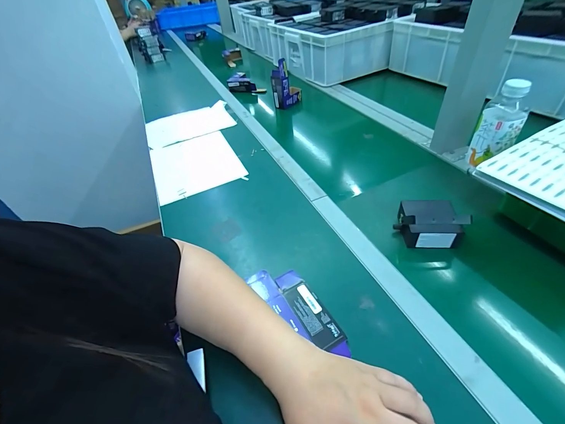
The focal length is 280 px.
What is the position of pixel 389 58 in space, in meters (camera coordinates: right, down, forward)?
(0.424, -0.606, 1.078)

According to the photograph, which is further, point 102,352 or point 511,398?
point 511,398

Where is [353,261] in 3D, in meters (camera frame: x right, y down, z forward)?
(0.120, 0.082, 0.465)

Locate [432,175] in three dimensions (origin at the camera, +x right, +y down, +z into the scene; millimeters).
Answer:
(325, -80, 593)

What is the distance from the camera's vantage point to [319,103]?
3.590ft

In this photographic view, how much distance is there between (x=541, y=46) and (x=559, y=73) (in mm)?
81

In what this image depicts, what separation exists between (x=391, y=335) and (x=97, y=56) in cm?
128.4

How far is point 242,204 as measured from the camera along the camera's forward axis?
1.989ft

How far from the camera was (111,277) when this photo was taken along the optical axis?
9.81 inches

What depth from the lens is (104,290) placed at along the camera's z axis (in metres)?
0.236

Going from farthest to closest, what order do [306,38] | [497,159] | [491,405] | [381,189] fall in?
[306,38], [381,189], [497,159], [491,405]

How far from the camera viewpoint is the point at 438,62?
3.123ft

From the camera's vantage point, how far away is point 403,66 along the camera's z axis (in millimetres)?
1061

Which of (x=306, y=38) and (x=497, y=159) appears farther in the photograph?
(x=306, y=38)

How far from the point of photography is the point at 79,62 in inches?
40.67

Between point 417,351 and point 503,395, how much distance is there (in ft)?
0.297

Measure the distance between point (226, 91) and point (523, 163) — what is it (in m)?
1.025

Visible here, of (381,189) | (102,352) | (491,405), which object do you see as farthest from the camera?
(381,189)

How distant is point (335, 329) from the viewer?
1.241 ft

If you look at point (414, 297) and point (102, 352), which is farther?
point (414, 297)

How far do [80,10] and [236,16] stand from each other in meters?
1.058

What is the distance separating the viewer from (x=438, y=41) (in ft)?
2.981

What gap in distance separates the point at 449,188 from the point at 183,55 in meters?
1.541
